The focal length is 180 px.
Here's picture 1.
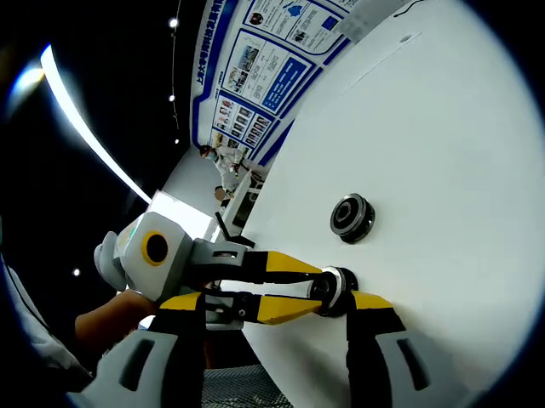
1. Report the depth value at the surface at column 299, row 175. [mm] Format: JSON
{"value_mm": 391}
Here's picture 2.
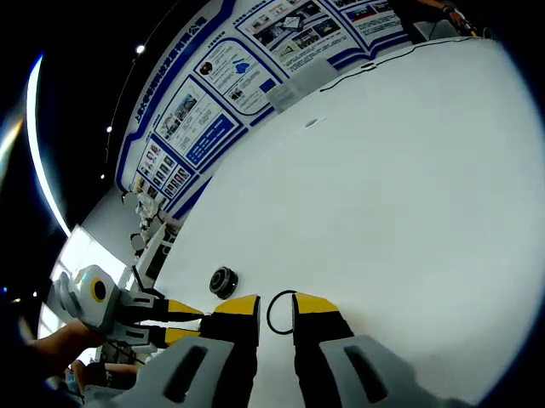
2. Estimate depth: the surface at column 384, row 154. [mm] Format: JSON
{"value_mm": 185}
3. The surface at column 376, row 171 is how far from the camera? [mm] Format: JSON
{"value_mm": 178}
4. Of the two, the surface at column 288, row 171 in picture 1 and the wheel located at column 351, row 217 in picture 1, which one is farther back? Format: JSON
{"value": "surface at column 288, row 171 in picture 1"}
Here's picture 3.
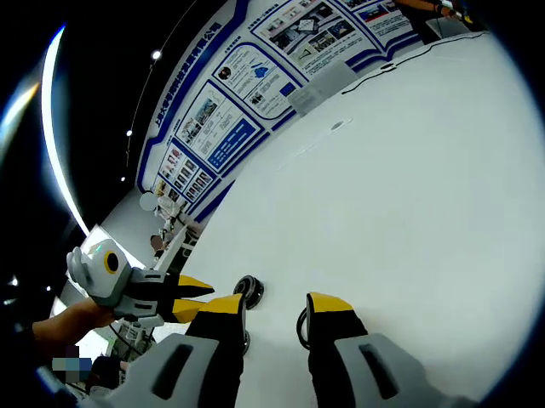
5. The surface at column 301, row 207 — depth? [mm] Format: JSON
{"value_mm": 283}
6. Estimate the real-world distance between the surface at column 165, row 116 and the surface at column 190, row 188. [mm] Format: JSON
{"value_mm": 1481}
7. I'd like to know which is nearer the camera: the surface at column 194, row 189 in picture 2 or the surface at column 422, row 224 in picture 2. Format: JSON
{"value": "surface at column 422, row 224 in picture 2"}
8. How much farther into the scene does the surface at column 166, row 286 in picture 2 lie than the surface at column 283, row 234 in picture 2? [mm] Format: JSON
{"value_mm": 205}
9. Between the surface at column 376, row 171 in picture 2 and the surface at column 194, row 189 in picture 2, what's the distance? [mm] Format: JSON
{"value_mm": 3312}
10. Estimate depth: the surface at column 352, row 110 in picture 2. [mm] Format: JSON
{"value_mm": 327}
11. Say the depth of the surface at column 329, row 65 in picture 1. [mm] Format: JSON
{"value_mm": 1539}
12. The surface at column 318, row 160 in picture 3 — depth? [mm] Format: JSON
{"value_mm": 362}
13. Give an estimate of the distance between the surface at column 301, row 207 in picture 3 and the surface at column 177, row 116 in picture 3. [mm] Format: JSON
{"value_mm": 2844}
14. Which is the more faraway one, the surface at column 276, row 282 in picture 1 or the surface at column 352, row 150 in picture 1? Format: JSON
{"value": "surface at column 352, row 150 in picture 1"}
